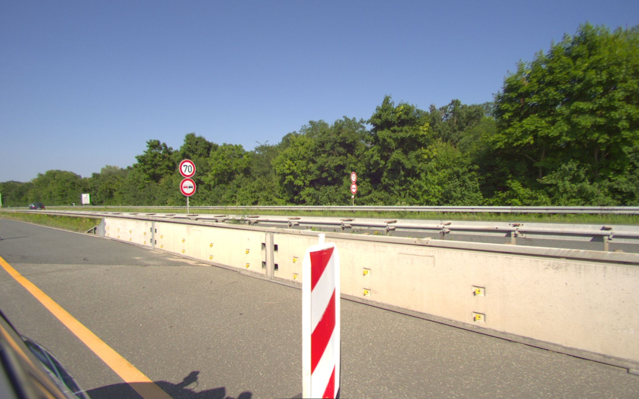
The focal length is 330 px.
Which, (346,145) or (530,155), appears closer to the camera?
(530,155)

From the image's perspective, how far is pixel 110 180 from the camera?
6640cm

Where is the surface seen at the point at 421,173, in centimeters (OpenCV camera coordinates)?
(745, -166, 2316)

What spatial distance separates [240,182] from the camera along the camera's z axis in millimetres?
37841

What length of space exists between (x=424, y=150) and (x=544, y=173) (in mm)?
7164

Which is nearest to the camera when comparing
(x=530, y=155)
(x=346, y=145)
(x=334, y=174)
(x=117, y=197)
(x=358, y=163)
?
(x=530, y=155)

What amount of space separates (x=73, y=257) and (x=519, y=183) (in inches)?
828

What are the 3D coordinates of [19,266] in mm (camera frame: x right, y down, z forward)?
(-7016, 1564, 7885)

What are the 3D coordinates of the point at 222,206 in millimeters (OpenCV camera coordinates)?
(-10964, 996, 39634)

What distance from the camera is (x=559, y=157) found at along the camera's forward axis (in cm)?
1756

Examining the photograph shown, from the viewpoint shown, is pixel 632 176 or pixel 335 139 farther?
pixel 335 139

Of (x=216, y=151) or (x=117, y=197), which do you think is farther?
(x=117, y=197)

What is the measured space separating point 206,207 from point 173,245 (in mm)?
33000

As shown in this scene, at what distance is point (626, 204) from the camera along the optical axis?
54.7 ft

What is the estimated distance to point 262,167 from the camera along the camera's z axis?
2365 inches

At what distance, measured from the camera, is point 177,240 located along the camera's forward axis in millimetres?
8950

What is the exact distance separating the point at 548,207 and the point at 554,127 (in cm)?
657

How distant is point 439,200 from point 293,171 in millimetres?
13741

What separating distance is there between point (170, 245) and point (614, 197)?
20817mm

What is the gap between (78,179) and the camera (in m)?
79.6

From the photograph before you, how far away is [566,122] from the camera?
53.6 ft

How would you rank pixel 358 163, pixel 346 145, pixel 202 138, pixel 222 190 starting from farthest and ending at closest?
1. pixel 202 138
2. pixel 222 190
3. pixel 346 145
4. pixel 358 163

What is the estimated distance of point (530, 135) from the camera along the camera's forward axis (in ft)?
57.7
